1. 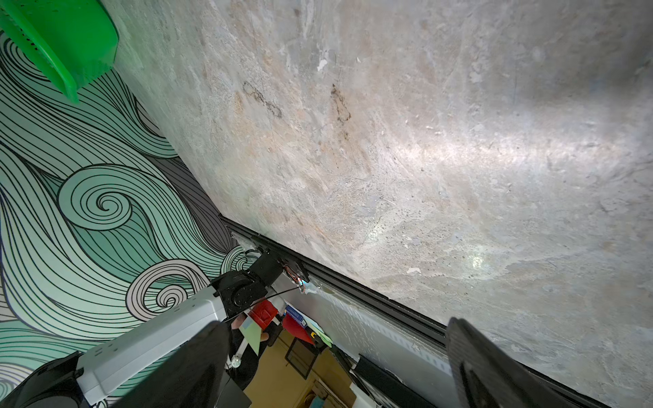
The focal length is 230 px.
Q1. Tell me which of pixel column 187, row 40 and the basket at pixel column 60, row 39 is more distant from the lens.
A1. basket at pixel column 60, row 39

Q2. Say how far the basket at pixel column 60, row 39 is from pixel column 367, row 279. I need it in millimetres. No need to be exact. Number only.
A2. 498

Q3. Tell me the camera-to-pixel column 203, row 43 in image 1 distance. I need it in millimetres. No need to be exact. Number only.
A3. 223

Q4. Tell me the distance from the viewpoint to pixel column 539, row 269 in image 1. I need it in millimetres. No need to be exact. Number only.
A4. 152

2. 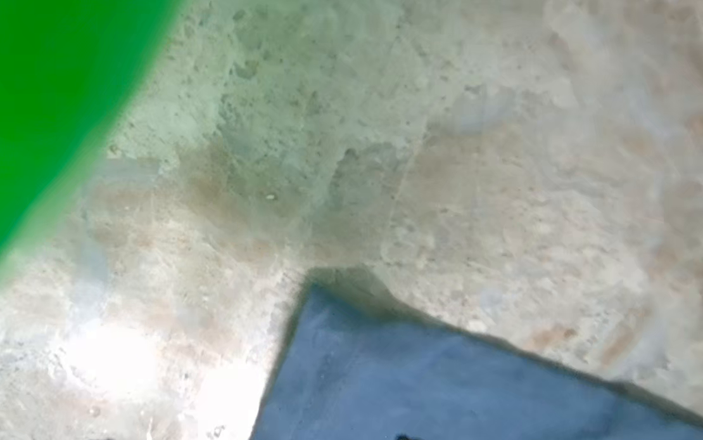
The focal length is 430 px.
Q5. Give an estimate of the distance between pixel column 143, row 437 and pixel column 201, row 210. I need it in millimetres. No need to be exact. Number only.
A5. 74

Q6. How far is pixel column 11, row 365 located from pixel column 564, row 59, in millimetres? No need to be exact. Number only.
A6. 176

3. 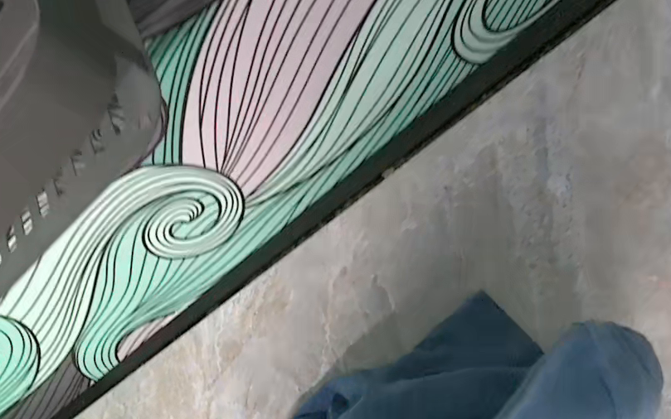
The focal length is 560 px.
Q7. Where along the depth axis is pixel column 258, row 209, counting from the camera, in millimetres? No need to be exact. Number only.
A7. 552

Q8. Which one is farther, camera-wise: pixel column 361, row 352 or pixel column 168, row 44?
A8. pixel column 361, row 352

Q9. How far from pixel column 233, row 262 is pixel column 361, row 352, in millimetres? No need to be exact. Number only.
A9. 172

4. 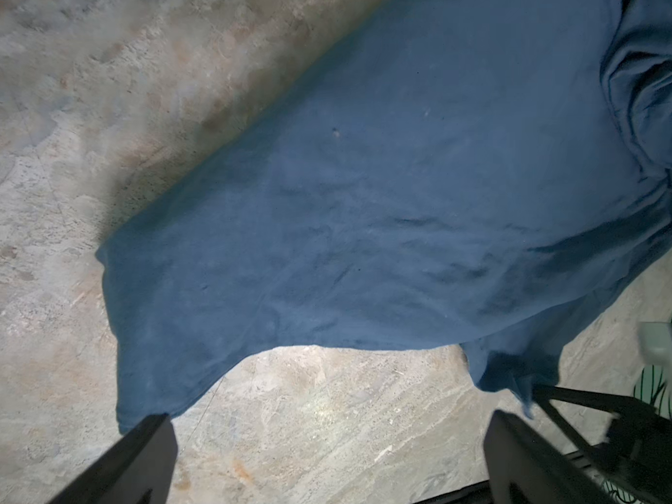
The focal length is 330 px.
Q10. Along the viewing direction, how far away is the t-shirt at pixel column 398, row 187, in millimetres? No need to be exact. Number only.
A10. 219

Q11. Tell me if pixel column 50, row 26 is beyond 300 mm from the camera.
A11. No.

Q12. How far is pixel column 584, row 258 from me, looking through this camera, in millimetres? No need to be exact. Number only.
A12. 329

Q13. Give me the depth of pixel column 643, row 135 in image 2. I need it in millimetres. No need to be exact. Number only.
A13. 132

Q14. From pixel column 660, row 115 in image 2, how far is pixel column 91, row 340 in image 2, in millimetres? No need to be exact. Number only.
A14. 166

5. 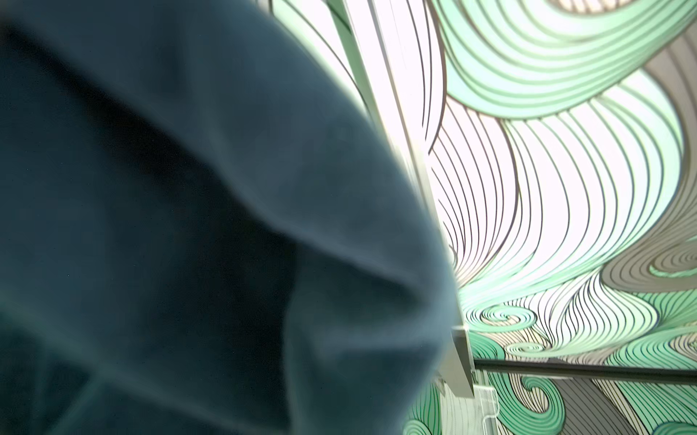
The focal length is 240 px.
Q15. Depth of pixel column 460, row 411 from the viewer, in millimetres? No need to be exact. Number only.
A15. 717

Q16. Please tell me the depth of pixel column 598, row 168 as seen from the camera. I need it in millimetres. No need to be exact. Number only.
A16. 255

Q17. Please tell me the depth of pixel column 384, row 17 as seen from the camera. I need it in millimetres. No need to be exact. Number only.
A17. 176

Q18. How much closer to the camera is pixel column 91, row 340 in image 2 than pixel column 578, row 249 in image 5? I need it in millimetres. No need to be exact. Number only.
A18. 235

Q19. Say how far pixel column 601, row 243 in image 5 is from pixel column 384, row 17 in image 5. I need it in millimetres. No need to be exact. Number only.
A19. 399

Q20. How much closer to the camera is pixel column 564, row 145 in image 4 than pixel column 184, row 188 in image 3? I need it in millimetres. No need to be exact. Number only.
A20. 206

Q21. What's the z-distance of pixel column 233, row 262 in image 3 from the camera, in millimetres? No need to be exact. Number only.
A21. 594

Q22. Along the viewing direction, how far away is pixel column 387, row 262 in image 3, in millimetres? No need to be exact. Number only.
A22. 521

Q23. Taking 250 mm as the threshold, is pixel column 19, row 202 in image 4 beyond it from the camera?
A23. No.

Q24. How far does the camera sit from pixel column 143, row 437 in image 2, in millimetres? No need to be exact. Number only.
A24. 125

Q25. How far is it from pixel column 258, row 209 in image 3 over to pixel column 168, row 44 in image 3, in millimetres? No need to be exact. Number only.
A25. 208

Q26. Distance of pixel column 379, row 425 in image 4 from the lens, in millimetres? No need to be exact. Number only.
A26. 316

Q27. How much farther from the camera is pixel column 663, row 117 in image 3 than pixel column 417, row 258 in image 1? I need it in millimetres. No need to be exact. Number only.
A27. 248

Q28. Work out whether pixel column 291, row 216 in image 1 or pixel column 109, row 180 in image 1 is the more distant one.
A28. pixel column 109, row 180 in image 1

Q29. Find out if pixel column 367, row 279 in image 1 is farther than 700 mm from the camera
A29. No.

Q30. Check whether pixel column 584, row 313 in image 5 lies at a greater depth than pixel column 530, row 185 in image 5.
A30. Yes.

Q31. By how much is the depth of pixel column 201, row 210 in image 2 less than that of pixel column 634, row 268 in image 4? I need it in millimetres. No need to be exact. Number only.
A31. 283

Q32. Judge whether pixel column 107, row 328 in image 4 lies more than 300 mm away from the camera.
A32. No.

